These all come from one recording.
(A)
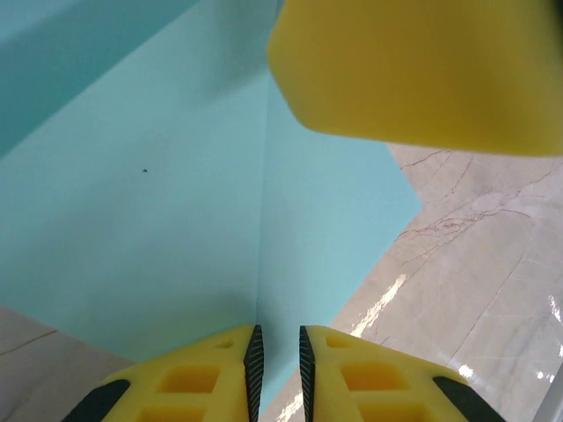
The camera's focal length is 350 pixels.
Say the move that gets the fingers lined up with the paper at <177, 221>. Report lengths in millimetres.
24 mm to the left, 35 mm up

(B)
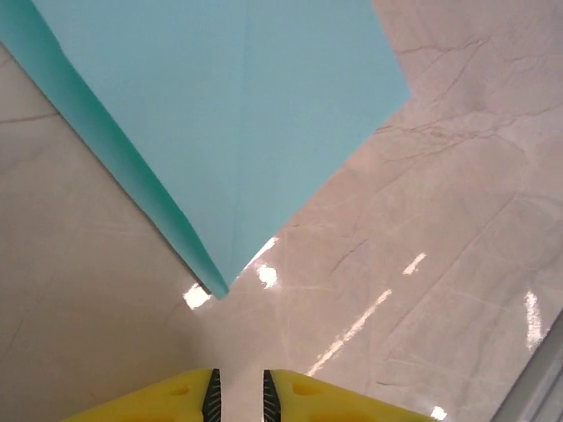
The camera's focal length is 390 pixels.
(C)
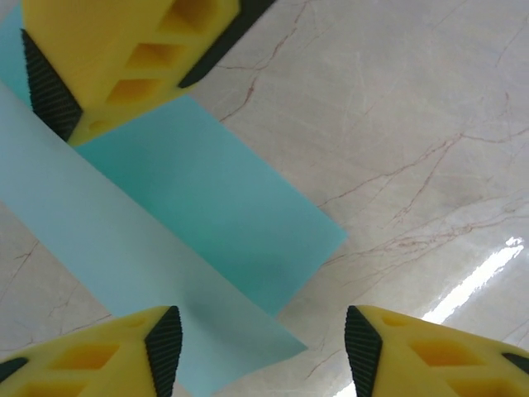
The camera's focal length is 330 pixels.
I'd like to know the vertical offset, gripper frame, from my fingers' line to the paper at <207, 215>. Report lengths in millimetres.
4 mm up

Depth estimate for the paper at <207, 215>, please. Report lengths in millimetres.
141 mm

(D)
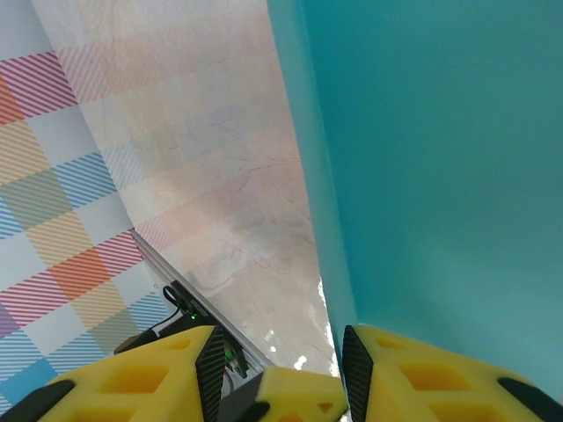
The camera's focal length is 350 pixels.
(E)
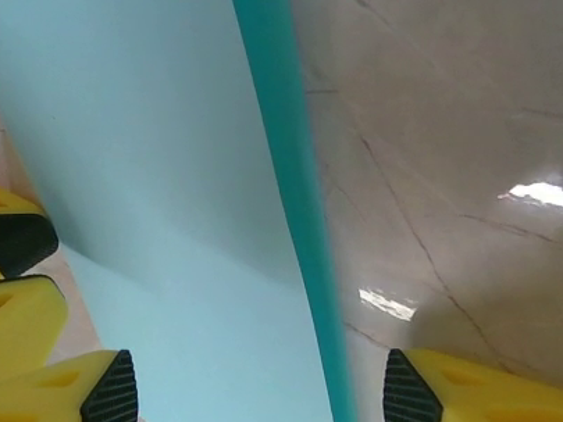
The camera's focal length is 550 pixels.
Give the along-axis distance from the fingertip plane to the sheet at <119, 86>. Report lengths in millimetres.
32 mm

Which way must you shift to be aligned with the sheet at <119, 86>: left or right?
left

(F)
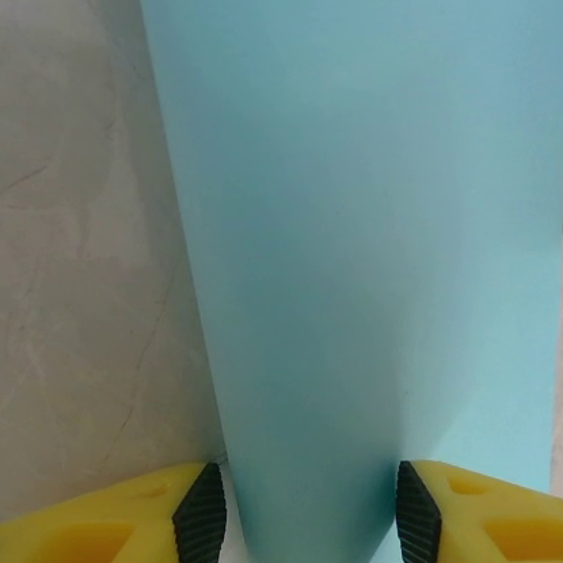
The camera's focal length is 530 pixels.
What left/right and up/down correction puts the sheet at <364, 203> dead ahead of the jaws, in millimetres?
10 mm to the right, 45 mm up

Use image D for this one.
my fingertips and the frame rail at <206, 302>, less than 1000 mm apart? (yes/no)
yes

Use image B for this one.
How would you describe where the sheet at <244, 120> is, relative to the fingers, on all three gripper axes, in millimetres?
1 mm to the right, 56 mm up, 35 mm forward

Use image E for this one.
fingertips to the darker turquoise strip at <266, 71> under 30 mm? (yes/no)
no

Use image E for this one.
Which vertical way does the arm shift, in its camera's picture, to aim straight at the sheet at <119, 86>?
up

